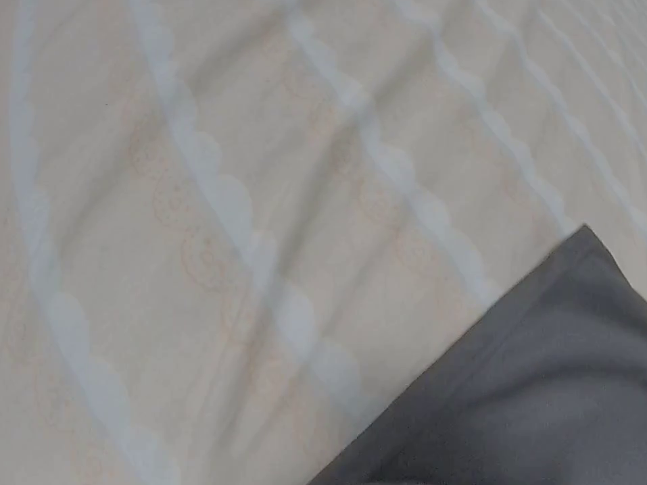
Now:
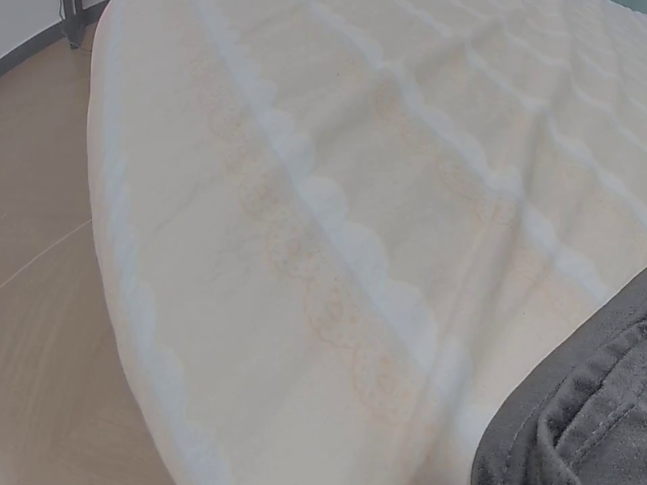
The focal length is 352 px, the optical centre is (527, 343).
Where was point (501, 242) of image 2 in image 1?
[247, 349]
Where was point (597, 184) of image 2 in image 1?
[409, 220]
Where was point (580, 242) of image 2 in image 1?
[353, 327]
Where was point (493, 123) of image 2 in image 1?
[279, 144]
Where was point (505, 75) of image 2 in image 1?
[333, 49]
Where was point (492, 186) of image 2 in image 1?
[250, 261]
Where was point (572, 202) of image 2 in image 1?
[359, 262]
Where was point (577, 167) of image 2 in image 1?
[385, 196]
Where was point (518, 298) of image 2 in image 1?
[261, 423]
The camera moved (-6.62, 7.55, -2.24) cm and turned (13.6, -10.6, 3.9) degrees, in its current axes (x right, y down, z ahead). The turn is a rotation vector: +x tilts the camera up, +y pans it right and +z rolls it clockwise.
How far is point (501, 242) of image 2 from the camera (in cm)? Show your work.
Same point in image 1: (247, 349)
Lens distortion: too large to triangulate
Depth ≈ 13.9 cm
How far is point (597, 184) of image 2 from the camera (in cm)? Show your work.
Same point in image 1: (409, 220)
Lens distortion: too large to triangulate
Depth ≈ 18.8 cm
